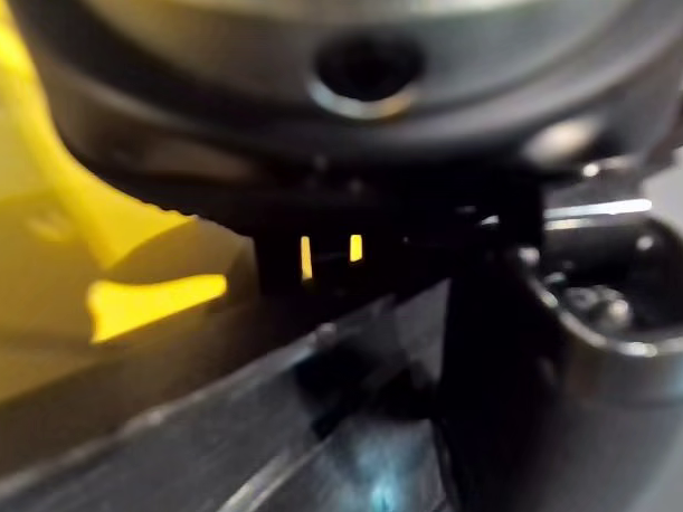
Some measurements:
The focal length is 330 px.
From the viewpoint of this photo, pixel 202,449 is 0.055 m away.
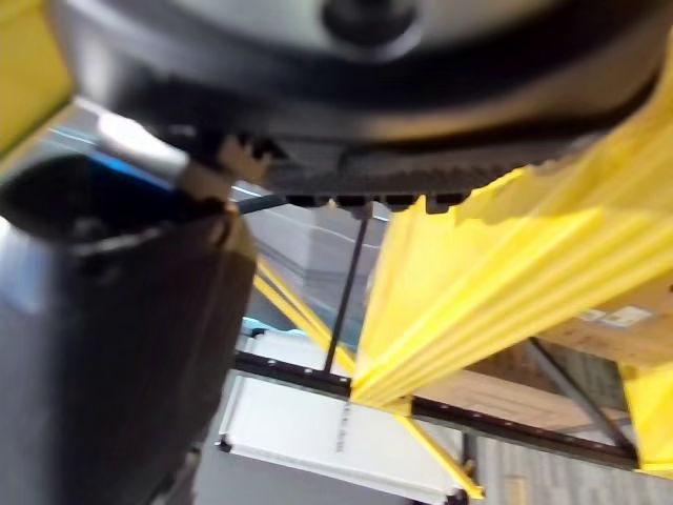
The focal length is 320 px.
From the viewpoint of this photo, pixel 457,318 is 0.168 m away.
